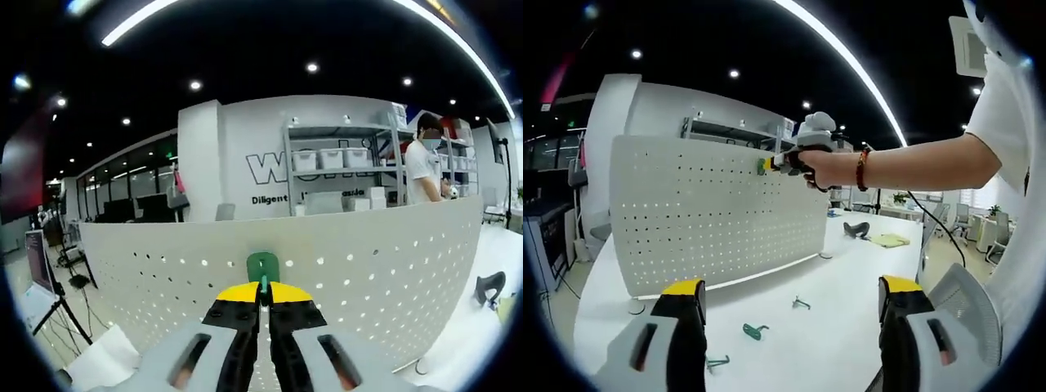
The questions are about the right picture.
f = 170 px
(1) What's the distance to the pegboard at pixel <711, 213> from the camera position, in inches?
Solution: 14.7 inches
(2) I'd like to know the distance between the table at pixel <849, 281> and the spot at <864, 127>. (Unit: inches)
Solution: 204.1 inches
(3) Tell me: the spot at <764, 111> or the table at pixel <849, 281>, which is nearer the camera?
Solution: The table at pixel <849, 281>
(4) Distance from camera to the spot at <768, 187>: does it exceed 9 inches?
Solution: Yep
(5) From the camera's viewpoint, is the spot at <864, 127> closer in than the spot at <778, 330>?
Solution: Nope
